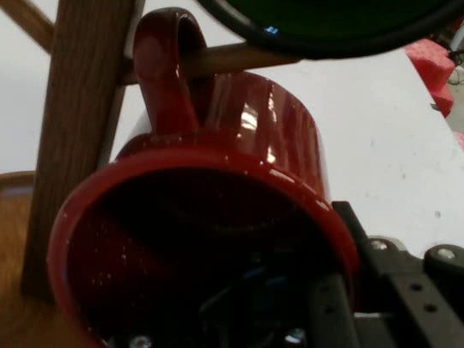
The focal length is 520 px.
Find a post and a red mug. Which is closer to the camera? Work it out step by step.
Post: pixel (88, 64), depth ≈ 17.4 cm
Red mug: pixel (241, 133), depth ≈ 13.8 cm
Comparison: 13.8 < 17.4
Closer: red mug
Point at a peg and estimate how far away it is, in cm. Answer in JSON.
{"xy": [223, 61], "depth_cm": 17.2}
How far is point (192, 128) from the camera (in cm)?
13.7
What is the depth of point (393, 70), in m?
0.676
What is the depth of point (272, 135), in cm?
14.5
